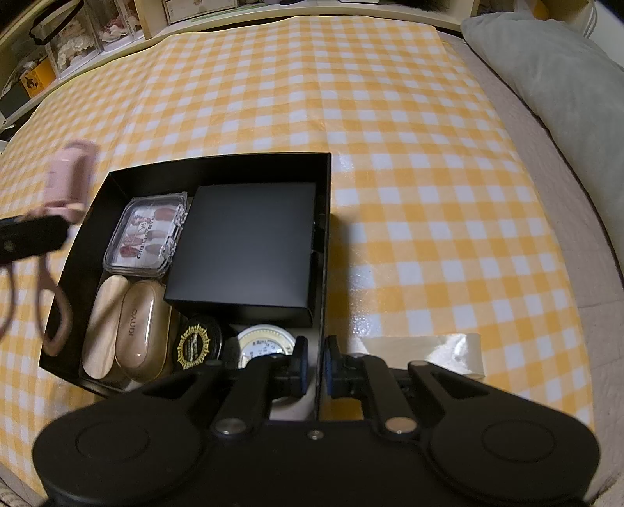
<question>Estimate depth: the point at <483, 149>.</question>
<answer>Approximately 27.7 centimeters</answer>
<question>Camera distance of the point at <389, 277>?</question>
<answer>Approximately 21.8 centimeters</answer>
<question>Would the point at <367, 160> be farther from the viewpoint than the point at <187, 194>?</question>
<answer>Yes</answer>
